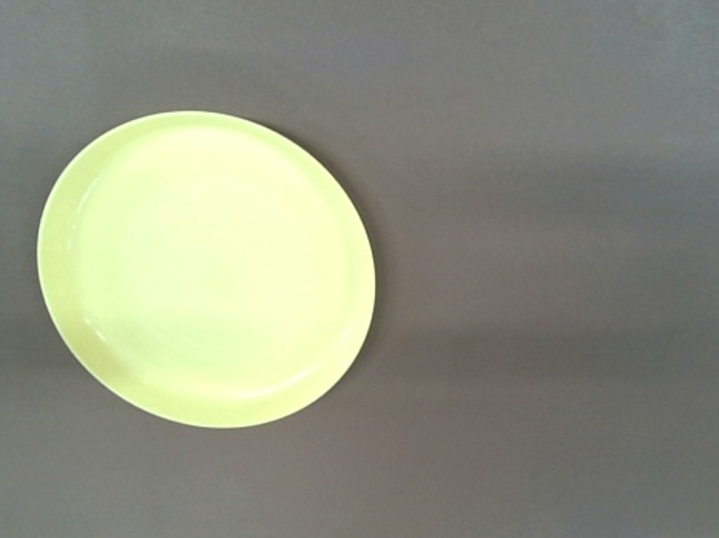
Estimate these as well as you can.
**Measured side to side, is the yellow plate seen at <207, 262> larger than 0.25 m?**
no

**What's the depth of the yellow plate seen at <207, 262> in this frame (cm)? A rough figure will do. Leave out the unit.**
34

